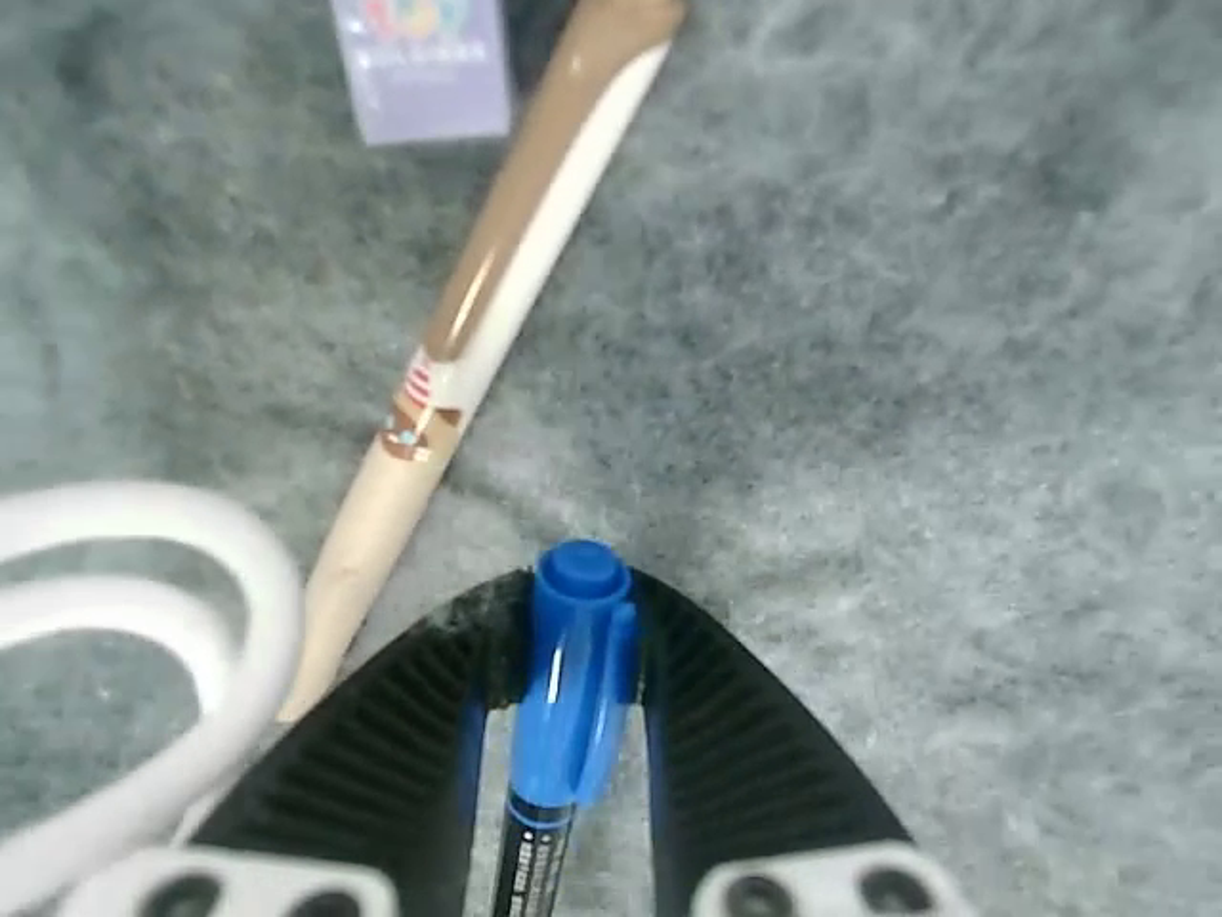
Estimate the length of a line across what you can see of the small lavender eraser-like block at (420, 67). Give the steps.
Physical span ≈ 1.7 cm
Endpoints: (347, 73), (507, 62)
Apparent span = sqrt((507 - 347)^2 + (73 - 62)^2) = 160 px
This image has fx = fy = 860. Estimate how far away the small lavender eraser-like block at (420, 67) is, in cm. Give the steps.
Distance = focal length * physical span / apparent span = 860 * 1.7 / 160 = 9.1 cm
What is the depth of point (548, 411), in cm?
13.3
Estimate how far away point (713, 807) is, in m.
0.089
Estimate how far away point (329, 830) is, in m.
0.082
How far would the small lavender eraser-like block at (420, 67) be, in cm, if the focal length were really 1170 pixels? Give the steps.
Distance = focal length * physical span / apparent span = 1170 * 1.7 / 160 = 12.4 cm
